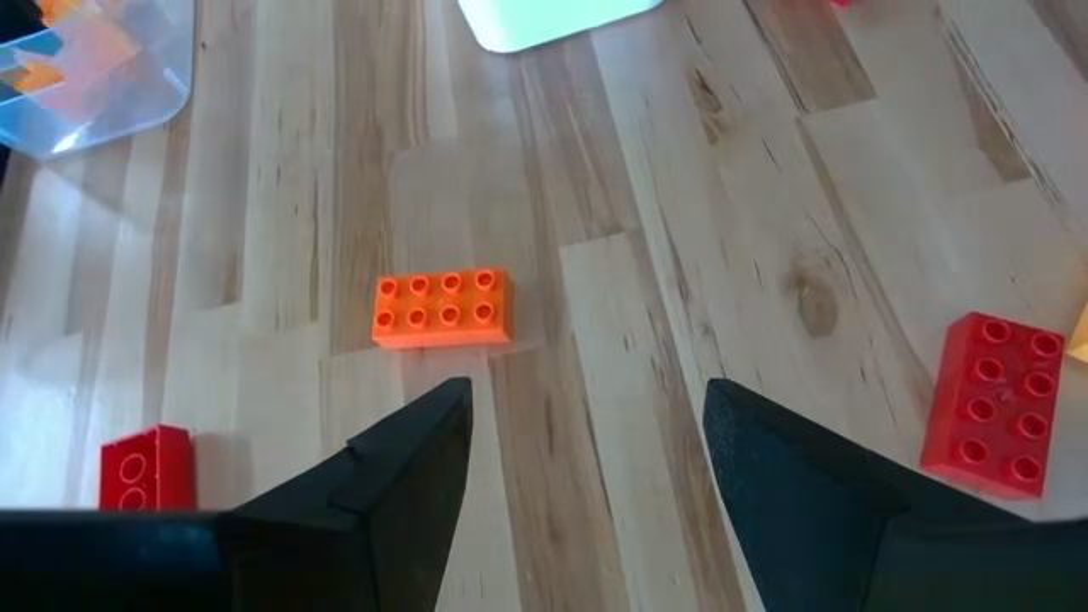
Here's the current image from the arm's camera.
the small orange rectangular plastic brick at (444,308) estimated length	65 millimetres.
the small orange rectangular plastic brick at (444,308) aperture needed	34 millimetres.
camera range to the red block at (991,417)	200 millimetres.
